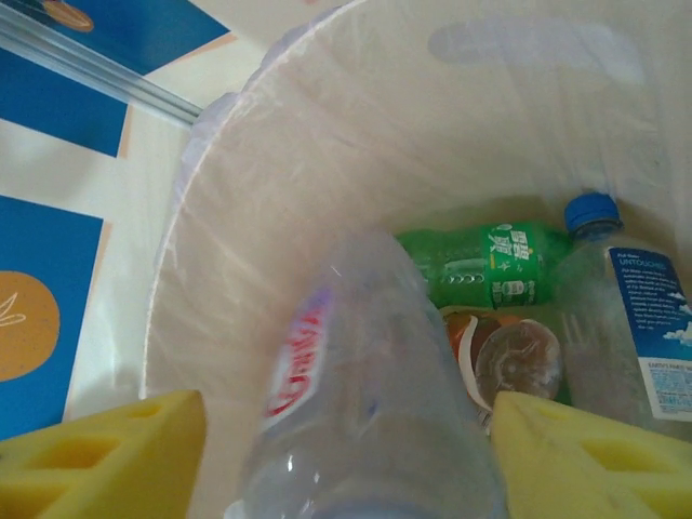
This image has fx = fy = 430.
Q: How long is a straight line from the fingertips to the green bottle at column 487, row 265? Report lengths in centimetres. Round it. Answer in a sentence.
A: The gap from the gripper tips to the green bottle at column 487, row 265 is around 22 centimetres.
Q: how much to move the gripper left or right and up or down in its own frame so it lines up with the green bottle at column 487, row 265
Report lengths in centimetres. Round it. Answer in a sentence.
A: The in-plane displacement from the gripper axis to the green bottle at column 487, row 265 amounts to 9 centimetres right and 6 centimetres down.
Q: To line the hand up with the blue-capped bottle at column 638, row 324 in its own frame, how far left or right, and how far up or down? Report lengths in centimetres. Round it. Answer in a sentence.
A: To center the blue-capped bottle at column 638, row 324 on the tool axis, the gripper moves 15 centimetres right and 5 centimetres down.
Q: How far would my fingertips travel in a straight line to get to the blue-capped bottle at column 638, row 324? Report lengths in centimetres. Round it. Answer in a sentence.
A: The straight-line distance between the gripper tips and the blue-capped bottle at column 638, row 324 is 19 centimetres.
